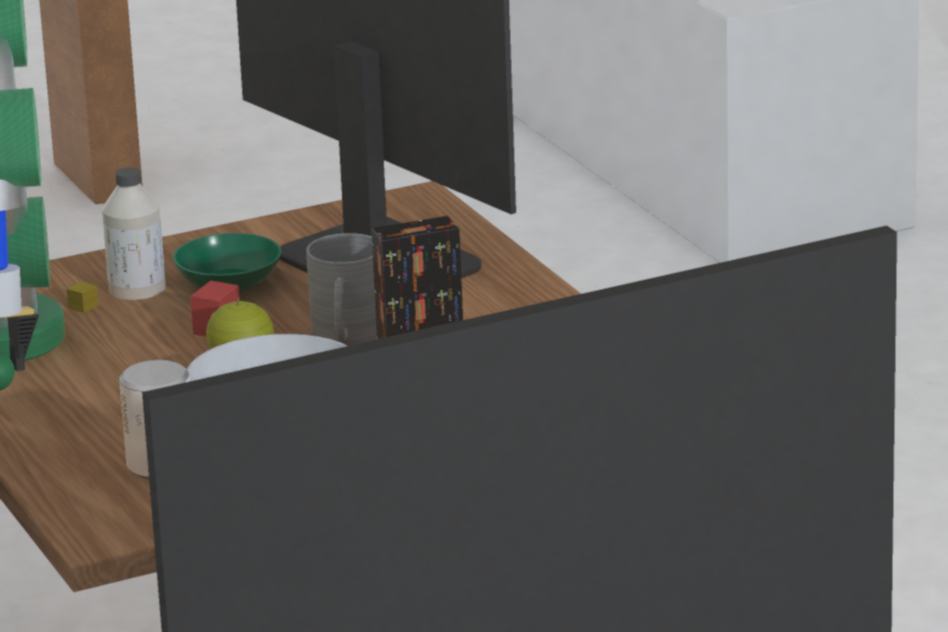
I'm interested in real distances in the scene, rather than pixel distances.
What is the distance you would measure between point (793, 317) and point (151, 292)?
1.028 m

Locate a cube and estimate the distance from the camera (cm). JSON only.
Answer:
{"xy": [82, 296], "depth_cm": 420.6}

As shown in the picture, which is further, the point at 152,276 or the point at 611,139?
the point at 611,139

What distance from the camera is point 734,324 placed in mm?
3467

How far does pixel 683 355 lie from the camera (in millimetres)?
3454

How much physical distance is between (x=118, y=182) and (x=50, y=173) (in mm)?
2141

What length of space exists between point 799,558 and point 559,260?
2307 mm

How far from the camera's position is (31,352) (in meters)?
4.091

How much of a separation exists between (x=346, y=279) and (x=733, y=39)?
1.753 m

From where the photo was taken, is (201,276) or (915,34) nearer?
(201,276)

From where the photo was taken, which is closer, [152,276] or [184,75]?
[152,276]

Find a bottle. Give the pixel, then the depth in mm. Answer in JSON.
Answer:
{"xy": [132, 239], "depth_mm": 4214}

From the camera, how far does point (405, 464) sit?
3.361 metres

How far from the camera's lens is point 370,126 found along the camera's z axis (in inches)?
165.82

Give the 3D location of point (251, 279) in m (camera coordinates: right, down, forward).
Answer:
(-0.264, -0.043, 4.223)

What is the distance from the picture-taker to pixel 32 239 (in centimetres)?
405.1

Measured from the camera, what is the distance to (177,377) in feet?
12.391

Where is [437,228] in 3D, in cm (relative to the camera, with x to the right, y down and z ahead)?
(-3.9, -9.6, 389.1)

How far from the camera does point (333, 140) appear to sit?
21.055 ft
